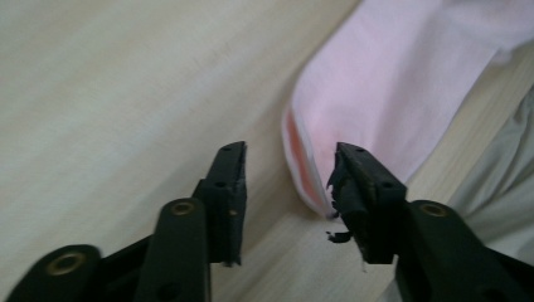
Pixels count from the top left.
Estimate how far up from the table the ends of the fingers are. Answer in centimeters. The tips are 2.9 cm up.
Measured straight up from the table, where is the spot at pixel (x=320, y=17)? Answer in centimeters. It's 0.0 cm up.
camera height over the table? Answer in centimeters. The camera is at 13.9 cm.
